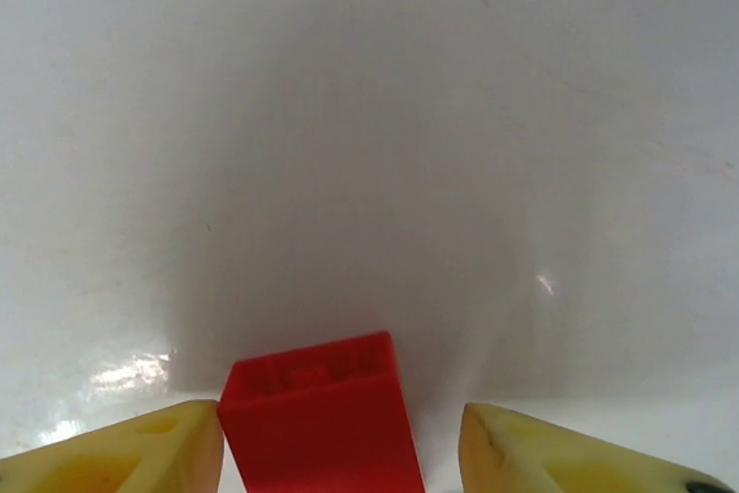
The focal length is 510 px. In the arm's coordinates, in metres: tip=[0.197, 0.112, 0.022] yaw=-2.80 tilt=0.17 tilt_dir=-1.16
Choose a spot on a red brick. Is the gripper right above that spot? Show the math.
Red brick: at (329, 453)
Spot straight below the gripper: (343, 427)
Offset right in the picture ≈ -0.002 m
Offset up in the picture ≈ 0.000 m
Picture right, in the arm's axes = (cos(yaw), sin(yaw)) = (cos(-2.80), sin(-2.80)) = (-0.942, -0.335)
Picture up, in the arm's axes = (-sin(yaw), cos(yaw)) = (0.335, -0.942)
Move = offset right × picture right + offset up × picture up = -0.002 × (-0.942, -0.335) + 0.000 × (0.335, -0.942) = (0.002, 0.001) m
Goal = tip + move = (0.197, 0.112) + (0.002, 0.001) = (0.199, 0.113) m
Distance to move = √(0.002² + 0.001²) = 0.002 m
Lined up (within 0.02 m)? 0.002 < 0.02, so yes
